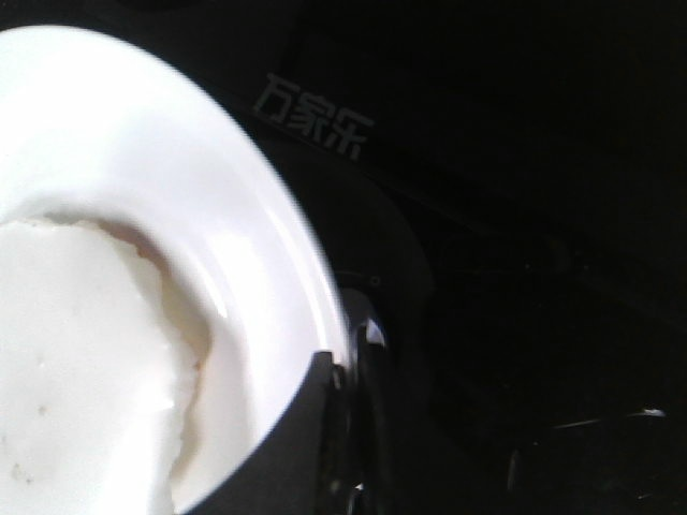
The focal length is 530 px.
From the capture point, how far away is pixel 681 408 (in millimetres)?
151

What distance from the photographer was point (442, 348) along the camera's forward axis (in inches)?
6.74

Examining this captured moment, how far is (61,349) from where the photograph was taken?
0.500 feet

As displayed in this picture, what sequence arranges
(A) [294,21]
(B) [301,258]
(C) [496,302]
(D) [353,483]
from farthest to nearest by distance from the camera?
(A) [294,21] → (C) [496,302] → (B) [301,258] → (D) [353,483]

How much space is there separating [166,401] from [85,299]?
0.123 ft

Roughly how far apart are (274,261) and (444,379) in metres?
0.070

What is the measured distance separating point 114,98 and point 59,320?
65 millimetres

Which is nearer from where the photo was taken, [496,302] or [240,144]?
[240,144]

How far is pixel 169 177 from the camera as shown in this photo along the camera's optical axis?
0.151 meters

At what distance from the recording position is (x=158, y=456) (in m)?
0.149

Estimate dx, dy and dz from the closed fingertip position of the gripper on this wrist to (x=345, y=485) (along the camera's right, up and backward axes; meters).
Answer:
(-0.002, -0.010, 0.023)

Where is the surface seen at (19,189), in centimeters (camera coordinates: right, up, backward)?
(-9.8, 1.7, -16.4)

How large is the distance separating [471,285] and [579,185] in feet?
0.145

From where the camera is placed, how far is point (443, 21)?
0.174 m

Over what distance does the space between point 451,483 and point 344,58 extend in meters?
0.151

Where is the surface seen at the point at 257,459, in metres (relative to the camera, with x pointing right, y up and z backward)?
(-0.011, -0.030, -0.073)

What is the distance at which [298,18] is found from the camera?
0.620 feet

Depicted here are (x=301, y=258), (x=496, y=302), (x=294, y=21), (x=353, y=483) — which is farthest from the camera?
(x=294, y=21)

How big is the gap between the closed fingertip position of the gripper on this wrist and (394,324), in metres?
0.060

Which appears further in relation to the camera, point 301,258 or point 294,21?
point 294,21

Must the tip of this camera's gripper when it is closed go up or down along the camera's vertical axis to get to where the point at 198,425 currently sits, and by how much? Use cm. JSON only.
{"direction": "down", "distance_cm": 2.0}

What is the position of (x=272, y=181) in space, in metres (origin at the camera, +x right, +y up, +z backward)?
(-0.018, 0.017, -0.140)

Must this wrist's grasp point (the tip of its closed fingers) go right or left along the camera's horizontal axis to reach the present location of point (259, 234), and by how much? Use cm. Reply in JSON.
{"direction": "left", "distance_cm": 2.5}

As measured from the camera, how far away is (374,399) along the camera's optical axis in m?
0.089

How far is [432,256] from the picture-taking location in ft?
0.566

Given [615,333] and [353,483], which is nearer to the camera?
[353,483]

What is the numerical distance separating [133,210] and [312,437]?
4.16 inches
